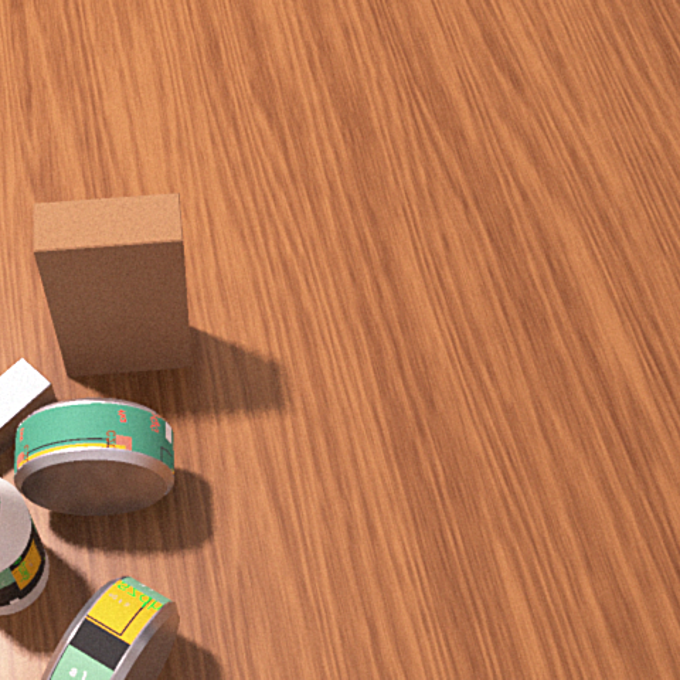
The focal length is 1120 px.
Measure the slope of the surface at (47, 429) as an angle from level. 29°
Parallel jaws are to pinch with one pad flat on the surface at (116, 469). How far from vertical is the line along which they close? 90°
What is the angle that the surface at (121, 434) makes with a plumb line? 66°
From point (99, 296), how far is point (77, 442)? 85 millimetres
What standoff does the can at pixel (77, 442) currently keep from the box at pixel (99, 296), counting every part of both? 56 millimetres
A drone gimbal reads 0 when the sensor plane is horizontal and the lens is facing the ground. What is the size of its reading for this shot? 30°
